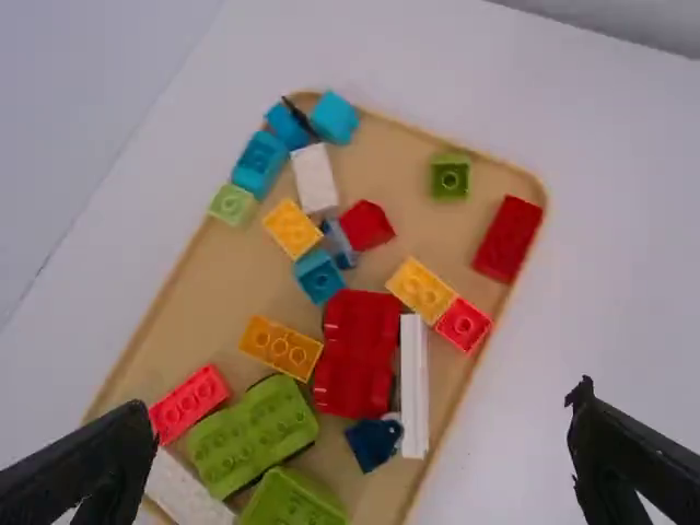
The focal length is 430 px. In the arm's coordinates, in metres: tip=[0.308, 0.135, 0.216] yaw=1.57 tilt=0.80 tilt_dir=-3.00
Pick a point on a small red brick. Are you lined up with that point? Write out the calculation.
Small red brick: at (463, 324)
Where the gripper would land if lowered straight down: (406, 418)
Gap right in the image ≈ 0.044 m
Gap up in the image ≈ 0.066 m
Image right, in the arm's axes = (cos(yaw), sin(yaw)) = (cos(1.57), sin(1.57)) = (0.001, 1.000)
Image up, in the arm's axes = (-sin(yaw), cos(yaw)) = (-1.000, 0.001)
Move = gap right · image right + gap up · image up = 0.044 · (0.001, 1.000) + 0.066 · (-1.000, 0.001) = (-0.066, 0.044) m
Goal = tip + move = (0.308, 0.135) + (-0.066, 0.044) = (0.242, 0.179) m
Length of the move = √((-0.066)² + 0.044²) = 0.079 m
Lined up (within 0.02 m)? 0.079 ≥ 0.02, so no
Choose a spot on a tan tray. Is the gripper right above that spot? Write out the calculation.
Tan tray: at (245, 290)
Where the gripper would land if lowered straight down: (406, 418)
Gap right in the image ≈ -0.138 m
Gap up in the image ≈ 0.106 m
Image right, in the arm's axes = (cos(yaw), sin(yaw)) = (cos(1.57), sin(1.57)) = (0.001, 1.000)
Image up, in the arm's axes = (-sin(yaw), cos(yaw)) = (-1.000, 0.001)
Move = gap right · image right + gap up · image up = -0.138 · (0.001, 1.000) + 0.106 · (-1.000, 0.001) = (-0.106, -0.138) m
Goal = tip + move = (0.308, 0.135) + (-0.106, -0.138) = (0.202, -0.003) m
Length of the move = √((-0.106)² + (-0.138)²) = 0.174 m
Lined up (within 0.02 m)? 0.174 ≥ 0.02, so no
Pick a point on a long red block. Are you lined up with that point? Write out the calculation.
Long red block: at (508, 236)
Where the gripper would land if lowered straight down: (406, 418)
Gap right in the image ≈ 0.084 m
Gap up in the image ≈ 0.132 m
Image right, in the arm's axes = (cos(yaw), sin(yaw)) = (cos(1.57), sin(1.57)) = (0.001, 1.000)
Image up, in the arm's axes = (-sin(yaw), cos(yaw)) = (-1.000, 0.001)
Move = gap right · image right + gap up · image up = 0.084 · (0.001, 1.000) + 0.132 · (-1.000, 0.001) = (-0.132, 0.084) m
Goal = tip + move = (0.308, 0.135) + (-0.132, 0.084) = (0.176, 0.219) m
Length of the move = √((-0.132)² + 0.084²) = 0.156 m
Lined up (within 0.02 m)? 0.156 ≥ 0.02, so no
